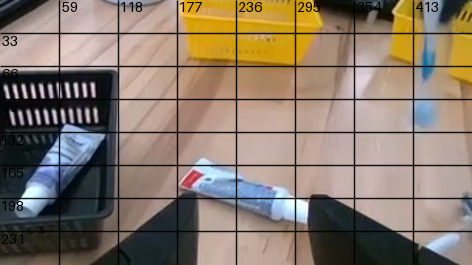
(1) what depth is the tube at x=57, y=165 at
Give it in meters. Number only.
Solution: 0.309
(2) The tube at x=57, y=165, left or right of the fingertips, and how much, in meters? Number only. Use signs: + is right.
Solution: -0.127
